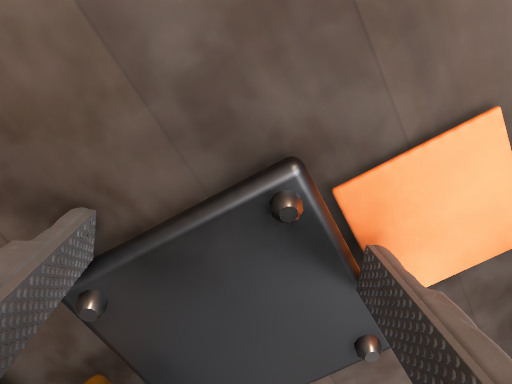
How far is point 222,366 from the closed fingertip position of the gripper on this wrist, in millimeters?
70

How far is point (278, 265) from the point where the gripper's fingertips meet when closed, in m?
0.023

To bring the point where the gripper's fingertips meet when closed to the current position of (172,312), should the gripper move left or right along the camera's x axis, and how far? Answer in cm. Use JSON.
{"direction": "left", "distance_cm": 2.9}

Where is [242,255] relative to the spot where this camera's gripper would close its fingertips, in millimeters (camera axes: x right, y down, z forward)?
(5, 1, -5)

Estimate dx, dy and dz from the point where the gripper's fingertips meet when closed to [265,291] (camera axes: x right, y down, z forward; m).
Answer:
(0.016, 0.020, 0.007)

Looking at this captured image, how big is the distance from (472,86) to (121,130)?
0.149 metres

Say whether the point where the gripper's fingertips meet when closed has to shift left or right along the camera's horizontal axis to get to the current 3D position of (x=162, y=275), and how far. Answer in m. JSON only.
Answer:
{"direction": "left", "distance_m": 0.031}

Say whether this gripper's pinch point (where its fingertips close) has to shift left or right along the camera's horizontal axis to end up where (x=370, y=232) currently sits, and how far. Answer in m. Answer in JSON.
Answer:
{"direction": "right", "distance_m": 0.066}

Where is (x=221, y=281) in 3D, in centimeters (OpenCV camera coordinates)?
(-1.6, 4.2, 20.7)

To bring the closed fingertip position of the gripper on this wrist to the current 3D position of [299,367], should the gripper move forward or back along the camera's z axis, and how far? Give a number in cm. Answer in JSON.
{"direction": "forward", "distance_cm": 3.4}

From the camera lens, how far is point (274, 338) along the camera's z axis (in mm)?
228

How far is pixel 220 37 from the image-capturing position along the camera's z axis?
17.0 cm

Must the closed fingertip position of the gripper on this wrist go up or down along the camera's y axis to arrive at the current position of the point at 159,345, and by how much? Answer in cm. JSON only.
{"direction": "down", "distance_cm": 4.9}

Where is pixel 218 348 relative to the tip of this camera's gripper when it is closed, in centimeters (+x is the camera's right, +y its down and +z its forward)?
(-0.8, 5.3, 2.1)

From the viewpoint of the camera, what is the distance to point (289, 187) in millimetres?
187

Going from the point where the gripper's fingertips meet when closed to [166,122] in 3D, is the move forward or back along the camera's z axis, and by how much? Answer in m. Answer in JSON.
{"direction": "back", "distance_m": 0.023}

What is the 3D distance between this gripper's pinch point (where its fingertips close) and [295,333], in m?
0.059

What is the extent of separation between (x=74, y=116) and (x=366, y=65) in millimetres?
120

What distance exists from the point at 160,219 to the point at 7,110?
7.6 cm

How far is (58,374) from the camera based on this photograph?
24.4cm
